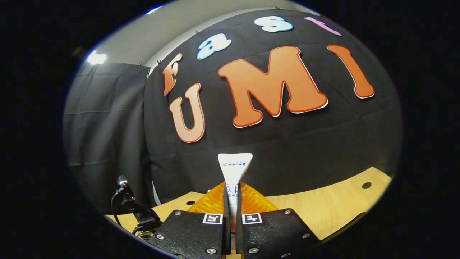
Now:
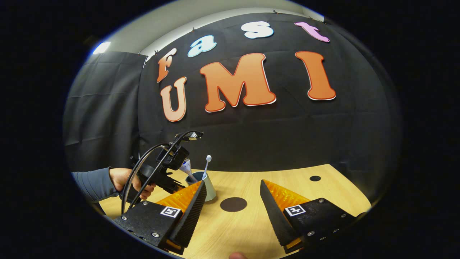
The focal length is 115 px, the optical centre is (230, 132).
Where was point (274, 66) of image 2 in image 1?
[313, 61]
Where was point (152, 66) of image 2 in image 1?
[157, 77]
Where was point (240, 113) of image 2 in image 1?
[283, 125]
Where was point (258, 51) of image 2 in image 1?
[288, 45]
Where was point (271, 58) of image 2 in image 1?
[305, 52]
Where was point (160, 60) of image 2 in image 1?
[165, 69]
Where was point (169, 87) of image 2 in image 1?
[180, 99]
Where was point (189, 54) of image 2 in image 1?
[198, 57]
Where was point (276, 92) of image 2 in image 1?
[326, 92]
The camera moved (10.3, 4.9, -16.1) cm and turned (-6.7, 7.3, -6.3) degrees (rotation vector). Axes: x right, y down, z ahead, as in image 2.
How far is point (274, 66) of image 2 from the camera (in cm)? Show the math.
Match in image 1: (313, 61)
Lens distortion: too large to triangulate
Estimated depth ≈ 42.3 cm
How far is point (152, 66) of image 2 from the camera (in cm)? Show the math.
Match in image 1: (157, 77)
Lens distortion: too large to triangulate
Estimated depth ≈ 73.2 cm
